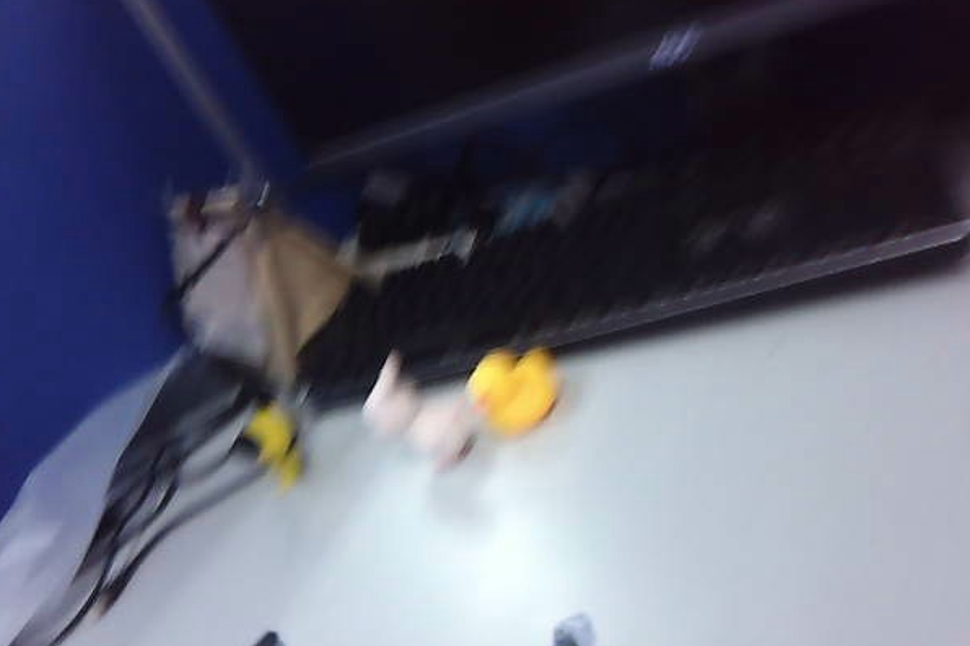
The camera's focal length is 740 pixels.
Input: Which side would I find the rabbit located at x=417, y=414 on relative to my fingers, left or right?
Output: left
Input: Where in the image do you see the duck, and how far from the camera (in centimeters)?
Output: x=515, y=389, 41.0 cm
